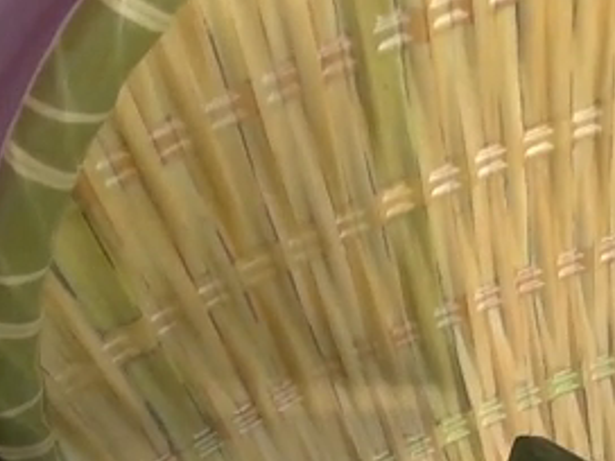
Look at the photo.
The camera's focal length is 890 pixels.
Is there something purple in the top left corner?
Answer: Yes, there is.
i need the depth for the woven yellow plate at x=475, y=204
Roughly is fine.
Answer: 5 inches
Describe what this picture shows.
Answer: A close-up of a woven, straw-coloured round item with stitched rows across it and a green wrapped rim, with a bit of purple in the top left corner.
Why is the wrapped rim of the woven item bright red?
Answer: The rim isn't bright red; it is green with pale stitching.
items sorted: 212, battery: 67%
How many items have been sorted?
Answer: 212 items have been sorted.
